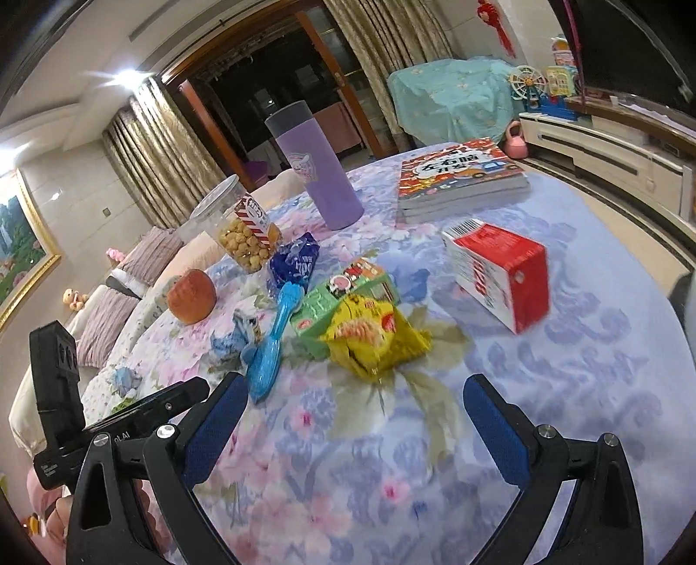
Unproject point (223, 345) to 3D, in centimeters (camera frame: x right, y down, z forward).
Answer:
(-10.8, 3.9, 20.2)

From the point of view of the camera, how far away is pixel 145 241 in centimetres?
187.7

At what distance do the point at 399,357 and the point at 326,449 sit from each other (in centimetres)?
7.7

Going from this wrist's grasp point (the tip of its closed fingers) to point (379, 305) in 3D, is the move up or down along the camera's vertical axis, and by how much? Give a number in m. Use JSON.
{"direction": "up", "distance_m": 0.032}

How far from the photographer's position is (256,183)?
111.13 inches

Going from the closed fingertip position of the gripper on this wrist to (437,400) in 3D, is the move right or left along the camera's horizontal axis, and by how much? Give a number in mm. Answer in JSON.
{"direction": "right", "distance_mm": 48}

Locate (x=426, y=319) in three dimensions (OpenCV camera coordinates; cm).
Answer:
(5.3, 1.5, 19.2)

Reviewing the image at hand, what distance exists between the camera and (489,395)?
0.282 ft

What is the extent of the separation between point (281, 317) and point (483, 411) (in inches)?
6.77

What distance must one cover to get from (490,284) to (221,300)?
1.344 ft

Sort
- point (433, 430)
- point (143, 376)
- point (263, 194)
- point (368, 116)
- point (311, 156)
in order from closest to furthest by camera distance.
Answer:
point (433, 430), point (311, 156), point (143, 376), point (263, 194), point (368, 116)

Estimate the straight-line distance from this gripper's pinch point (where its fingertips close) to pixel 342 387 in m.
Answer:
0.060

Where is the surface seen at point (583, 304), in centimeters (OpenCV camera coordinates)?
(15.2, 0.4, 12.9)

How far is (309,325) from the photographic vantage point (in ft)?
0.658

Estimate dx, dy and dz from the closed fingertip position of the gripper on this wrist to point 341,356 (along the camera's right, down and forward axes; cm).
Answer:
(-0.9, 0.0, 3.8)

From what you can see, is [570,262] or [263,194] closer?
[570,262]

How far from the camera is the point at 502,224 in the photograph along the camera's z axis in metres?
0.235

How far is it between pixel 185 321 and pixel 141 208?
2950 millimetres

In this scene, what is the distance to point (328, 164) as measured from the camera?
33.4 cm

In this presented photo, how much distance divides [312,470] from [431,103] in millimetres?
1991

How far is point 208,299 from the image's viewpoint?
405 mm

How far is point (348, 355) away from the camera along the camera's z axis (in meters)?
0.161

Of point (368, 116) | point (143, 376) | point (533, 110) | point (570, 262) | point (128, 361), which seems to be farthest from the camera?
point (368, 116)

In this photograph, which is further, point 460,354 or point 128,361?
point 128,361

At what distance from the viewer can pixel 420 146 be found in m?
2.041

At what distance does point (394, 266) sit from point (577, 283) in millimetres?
174

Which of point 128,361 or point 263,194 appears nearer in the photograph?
point 128,361
